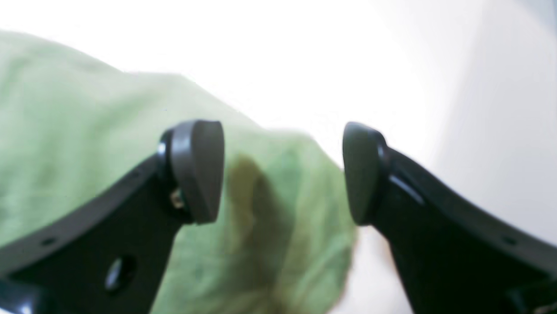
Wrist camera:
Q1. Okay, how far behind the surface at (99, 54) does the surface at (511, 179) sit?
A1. 0.032 m.

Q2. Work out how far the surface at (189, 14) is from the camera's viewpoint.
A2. 0.184 m.

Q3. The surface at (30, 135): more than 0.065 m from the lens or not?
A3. Yes.

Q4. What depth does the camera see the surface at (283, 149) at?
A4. 0.172 m.

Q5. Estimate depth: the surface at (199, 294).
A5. 0.149 m.

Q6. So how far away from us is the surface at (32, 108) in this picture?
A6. 0.148 m.

